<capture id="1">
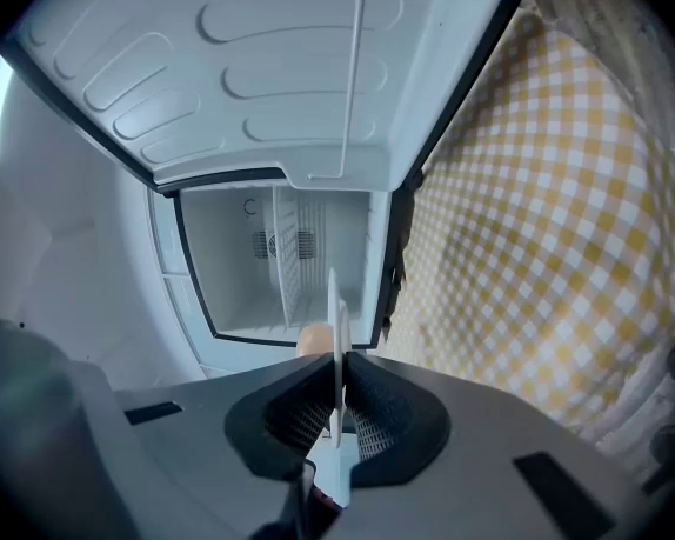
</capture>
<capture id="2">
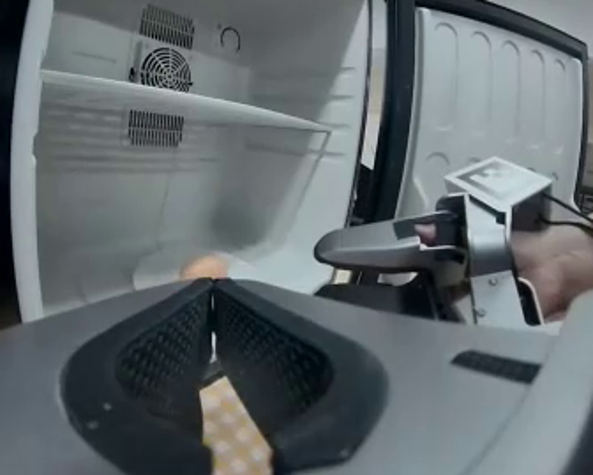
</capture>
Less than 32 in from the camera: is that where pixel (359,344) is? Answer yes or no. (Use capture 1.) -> yes
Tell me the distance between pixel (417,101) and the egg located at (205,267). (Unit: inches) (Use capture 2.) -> Estimated: 13.3 in.
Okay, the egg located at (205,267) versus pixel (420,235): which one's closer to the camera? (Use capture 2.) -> The closer one is pixel (420,235).
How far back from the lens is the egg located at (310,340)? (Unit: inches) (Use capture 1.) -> 5.4 in from the camera.
